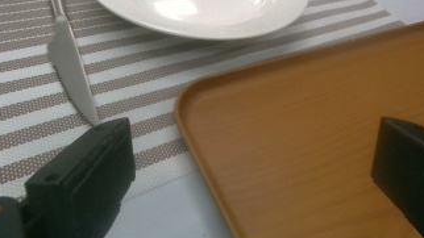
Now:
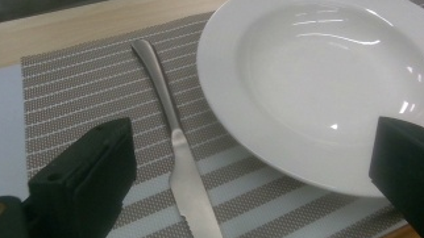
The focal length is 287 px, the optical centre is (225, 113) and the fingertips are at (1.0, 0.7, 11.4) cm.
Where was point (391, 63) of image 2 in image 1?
out of view
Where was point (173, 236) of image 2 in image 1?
[41, 80]
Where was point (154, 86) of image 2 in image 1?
out of view
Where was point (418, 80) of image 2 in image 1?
out of view
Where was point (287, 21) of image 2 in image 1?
out of view
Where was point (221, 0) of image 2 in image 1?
out of view
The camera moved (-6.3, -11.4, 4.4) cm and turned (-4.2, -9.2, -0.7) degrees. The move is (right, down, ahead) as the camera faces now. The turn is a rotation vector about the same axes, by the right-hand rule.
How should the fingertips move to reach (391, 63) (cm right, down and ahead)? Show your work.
Match in image 1: out of view, so can't triangulate
Depth ~ 24.1 cm
Right of the camera ~ 14.1 cm
Down from the camera ~ -4.2 cm
Offset = (right, down, depth) - fingertips = (14.1, -4.2, 24.1) - (1.0, 0.7, 11.4) = (13.1, -4.9, 12.7) cm
Between the fingers? no
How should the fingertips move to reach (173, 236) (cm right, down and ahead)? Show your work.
Match in image 1: (41, 80)
Lens distortion: small
Corrected for the turn = (41, 80) rotated by (4.2, 9.2, 0.7) degrees = (99, 60)
Shift in y = 60 - 236 = -176 px
Pixels from centre = 60 - 113 = -53 px
Depth = (focal length * move down - pixels from centre * move ahead) / shift = (287 * (-11.4) - (-53) * 4.4) / (-176) = (-3271.8 - (-233.2)) / (-176) = -3038.6 / (-176) = 17.3 cm
Right of the camera = (x - centre x) * depth / focal length = (173 - 225) * 17.3 / 287 = -3.1 cm
Down from the camera = (y - centre y) * depth / focal length = (236 - 113) * 17.3 / 287 = 7.4 cm
Offset = (right, down, depth) - fingertips = (-3.1, 7.4, 17.3) - (1.0, 0.7, 11.4) = (-4.1, 6.7, 5.9) cm
Between the fingers? no
